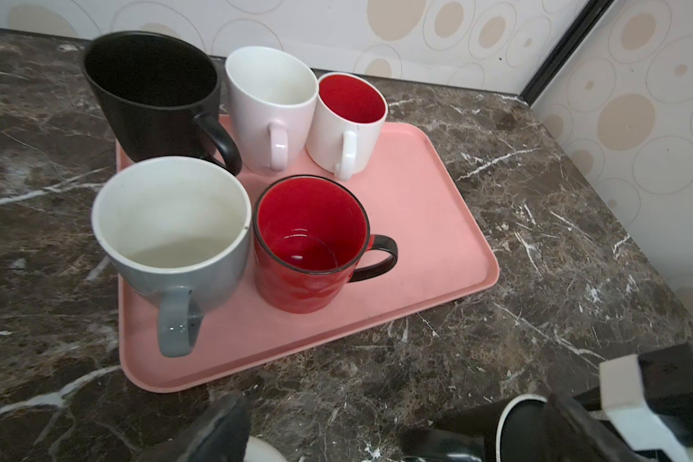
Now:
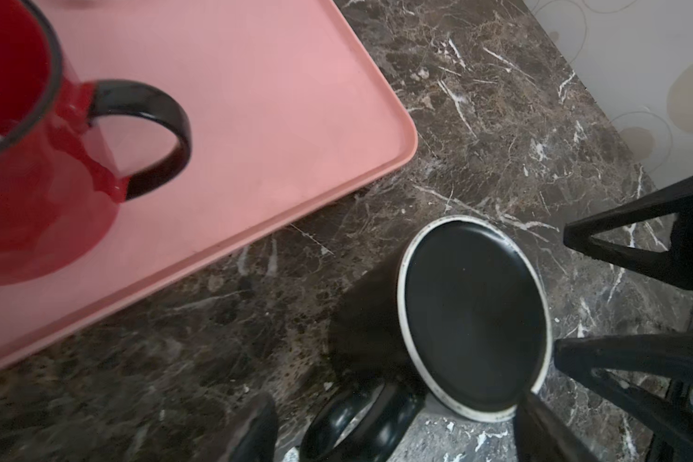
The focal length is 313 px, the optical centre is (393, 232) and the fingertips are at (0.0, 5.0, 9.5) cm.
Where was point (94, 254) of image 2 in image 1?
[326, 307]
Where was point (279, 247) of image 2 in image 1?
[409, 325]
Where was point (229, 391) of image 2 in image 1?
[377, 405]
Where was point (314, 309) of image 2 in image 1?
[426, 369]
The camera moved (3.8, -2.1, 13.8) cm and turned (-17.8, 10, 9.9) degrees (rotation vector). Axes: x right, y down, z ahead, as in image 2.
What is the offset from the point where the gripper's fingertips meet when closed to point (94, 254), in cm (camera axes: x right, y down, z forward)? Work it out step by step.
Same point in image 1: (326, 307)
Lens distortion: small
Without the rotation = (326, 307) rotated by (17.8, -10, -9.9) degrees = (275, 225)
Parallax in x = 275 - 94 = 181 px
Pixels from centre = 275 - 393 = -118 px
Depth = (focal length * move right - pixels from centre * move ahead) / parallax = (313 * 3.8 - (-118) * 13.8) / 181 = (1189.4 - (-1628.4)) / 181 = 2817.8 / 181 = 15.6 cm
Right of the camera = (x - centre x) * depth / focal length = (94 - 393) * 15.6 / 313 = -14.9 cm
Down from the camera = (y - centre y) * depth / focal length = (254 - 232) * 15.6 / 313 = 1.1 cm
From the fingertips = (right, down, depth) - fingertips = (-14.9, 1.1, 15.6) - (0.0, 5.0, 9.5) = (-14.9, -3.9, 6.1) cm
Between the fingers? no
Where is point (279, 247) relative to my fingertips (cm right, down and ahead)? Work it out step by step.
Same point in image 1: (409, 325)
Lens distortion: small
Without the rotation = (409, 325) rotated by (17.8, -10, -9.9) degrees = (361, 226)
Parallax in x = 361 - 279 = 82 px
Pixels from centre = 361 - 393 = -32 px
Depth = (focal length * move right - pixels from centre * move ahead) / parallax = (313 * 3.8 - (-32) * 13.8) / 82 = (1189.4 - (-441.6)) / 82 = 1631 / 82 = 19.9 cm
Right of the camera = (x - centre x) * depth / focal length = (279 - 393) * 19.9 / 313 = -7.2 cm
Down from the camera = (y - centre y) * depth / focal length = (247 - 232) * 19.9 / 313 = 1.0 cm
From the fingertips = (right, down, depth) - fingertips = (-7.2, 1.0, 19.9) - (0.0, 5.0, 9.5) = (-7.2, -4.0, 10.4) cm
Between the fingers? no
